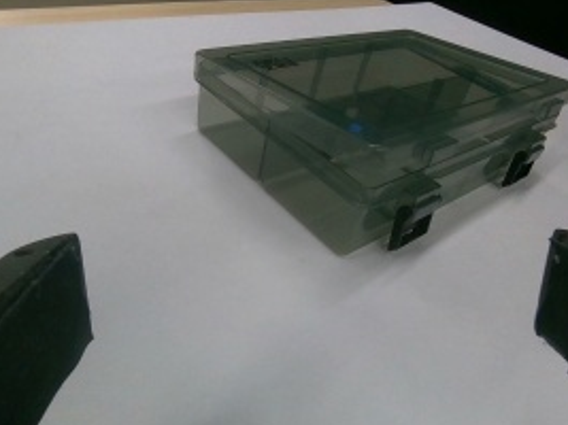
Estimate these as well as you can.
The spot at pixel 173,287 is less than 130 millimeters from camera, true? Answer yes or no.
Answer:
No
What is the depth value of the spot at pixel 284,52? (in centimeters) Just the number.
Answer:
28.9
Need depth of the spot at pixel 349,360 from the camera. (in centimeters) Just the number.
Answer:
17.3
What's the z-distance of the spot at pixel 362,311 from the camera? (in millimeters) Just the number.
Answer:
193
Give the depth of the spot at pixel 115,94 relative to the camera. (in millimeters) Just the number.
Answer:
293
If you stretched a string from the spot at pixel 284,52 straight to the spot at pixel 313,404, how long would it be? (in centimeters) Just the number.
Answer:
21.2
